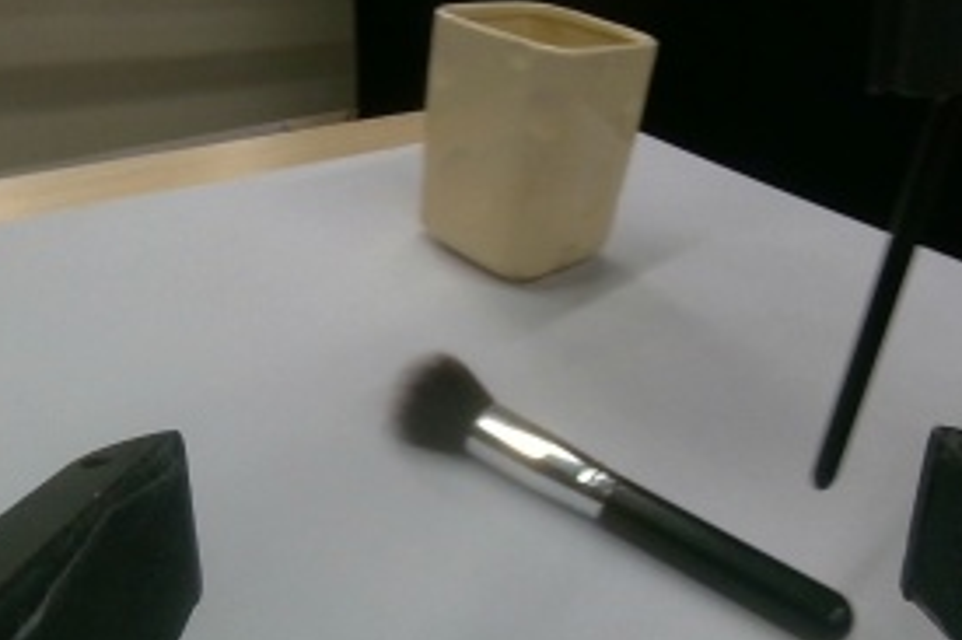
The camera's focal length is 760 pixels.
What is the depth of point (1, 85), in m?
1.291
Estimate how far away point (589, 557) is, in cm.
23.9
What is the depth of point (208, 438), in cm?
25.9
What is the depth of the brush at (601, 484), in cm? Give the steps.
Real size: about 15.1 cm
Edges: (407, 388), (848, 608)
Apparent size = sqrt((848 - 407)^2 + (608 - 388)^2) = 493 px
Depth = focal length * real size / apparent size = 760 * 15.1 / 493 = 23.3 cm
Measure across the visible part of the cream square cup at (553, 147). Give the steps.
Real size: about 9.5 cm
Edges: (428, 116), (625, 165)
Apparent size = sqrt((625 - 428)^2 + (165 - 116)^2) = 203 px
